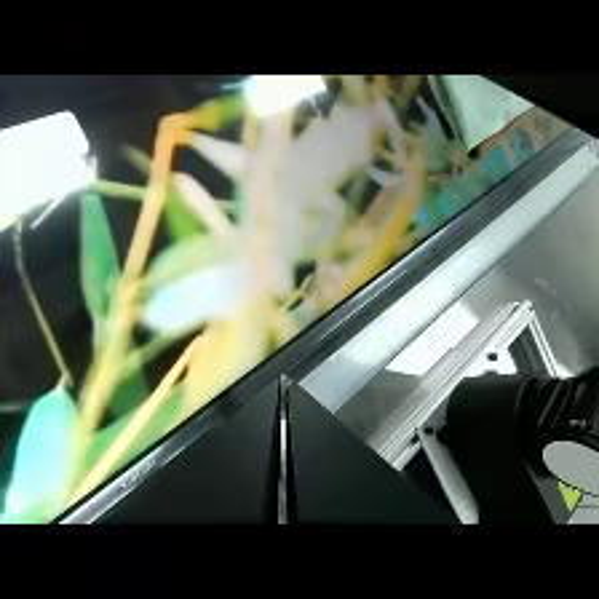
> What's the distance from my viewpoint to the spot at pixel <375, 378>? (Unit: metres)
0.544 m
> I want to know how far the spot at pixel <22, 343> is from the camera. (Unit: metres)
0.374 m
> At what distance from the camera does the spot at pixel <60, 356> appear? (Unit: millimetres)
386 mm
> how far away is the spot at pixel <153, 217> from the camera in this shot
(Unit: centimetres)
43.8 cm
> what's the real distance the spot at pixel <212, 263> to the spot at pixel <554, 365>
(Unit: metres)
0.436 m
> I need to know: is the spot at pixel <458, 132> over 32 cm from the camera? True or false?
true
